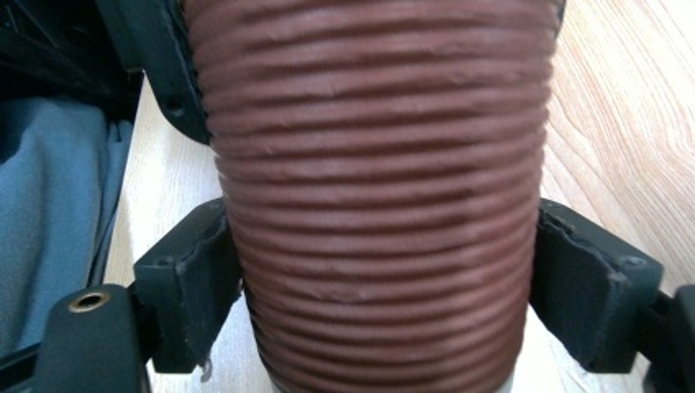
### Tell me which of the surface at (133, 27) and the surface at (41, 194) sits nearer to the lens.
the surface at (133, 27)

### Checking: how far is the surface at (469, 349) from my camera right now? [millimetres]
about 62 millimeters

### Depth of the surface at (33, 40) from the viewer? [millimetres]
about 215 millimeters

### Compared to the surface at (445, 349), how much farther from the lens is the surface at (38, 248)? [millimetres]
about 96 millimeters

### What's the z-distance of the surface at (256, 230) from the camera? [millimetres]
about 63 millimeters

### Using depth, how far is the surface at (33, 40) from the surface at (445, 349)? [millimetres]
about 285 millimeters

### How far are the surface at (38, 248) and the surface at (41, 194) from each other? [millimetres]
about 29 millimeters

